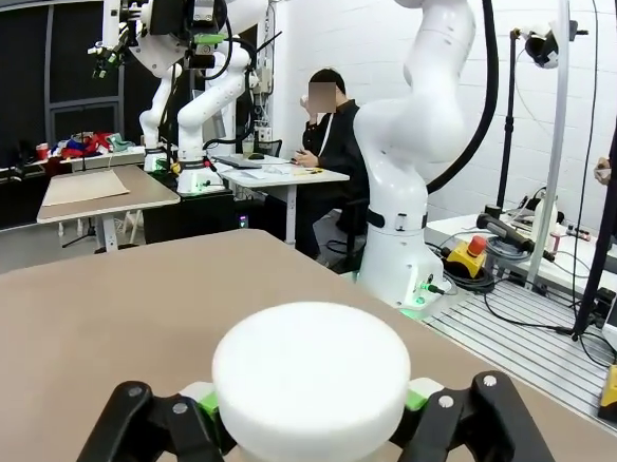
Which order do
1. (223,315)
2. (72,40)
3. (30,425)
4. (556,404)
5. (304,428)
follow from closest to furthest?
1. (304,428)
2. (30,425)
3. (556,404)
4. (223,315)
5. (72,40)

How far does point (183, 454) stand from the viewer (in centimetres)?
8.4

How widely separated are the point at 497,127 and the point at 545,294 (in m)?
1.96

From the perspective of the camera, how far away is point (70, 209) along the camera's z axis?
4.300ft

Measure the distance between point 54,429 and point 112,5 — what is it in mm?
432

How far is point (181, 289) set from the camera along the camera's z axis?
0.50 m

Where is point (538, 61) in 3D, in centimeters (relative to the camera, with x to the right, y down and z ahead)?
(77.1, -58.1, 103.7)

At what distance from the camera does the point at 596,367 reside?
506mm

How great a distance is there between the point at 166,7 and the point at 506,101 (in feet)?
8.19

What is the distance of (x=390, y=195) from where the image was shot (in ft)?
2.21

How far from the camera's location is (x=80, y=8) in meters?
3.30

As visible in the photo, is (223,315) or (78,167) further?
(78,167)

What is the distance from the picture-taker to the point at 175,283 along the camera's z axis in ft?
1.68

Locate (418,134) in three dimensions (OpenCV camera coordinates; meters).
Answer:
(0.178, -0.157, 0.588)

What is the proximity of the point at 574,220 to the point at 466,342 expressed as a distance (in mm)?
1921

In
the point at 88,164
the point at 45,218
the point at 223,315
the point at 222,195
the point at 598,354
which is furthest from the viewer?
the point at 88,164

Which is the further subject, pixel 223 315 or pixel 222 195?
pixel 222 195

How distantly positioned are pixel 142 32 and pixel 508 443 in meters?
0.50

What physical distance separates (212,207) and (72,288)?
131.5 cm

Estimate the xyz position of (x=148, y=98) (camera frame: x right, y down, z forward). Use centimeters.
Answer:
(-193.2, -161.7, 416.6)

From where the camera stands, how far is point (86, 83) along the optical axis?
3635mm

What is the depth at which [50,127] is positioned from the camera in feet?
11.50

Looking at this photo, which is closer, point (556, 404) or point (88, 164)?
point (556, 404)
